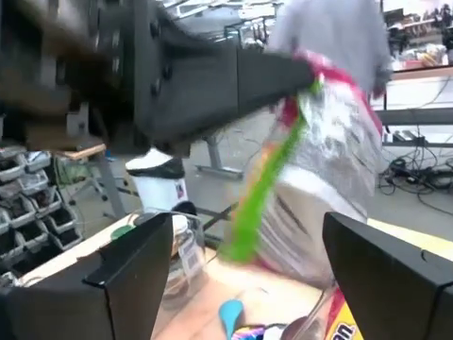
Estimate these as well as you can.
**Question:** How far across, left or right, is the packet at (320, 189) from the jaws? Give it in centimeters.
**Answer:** right: 3.1 centimeters

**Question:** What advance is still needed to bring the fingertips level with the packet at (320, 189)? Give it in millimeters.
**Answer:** 16 millimeters

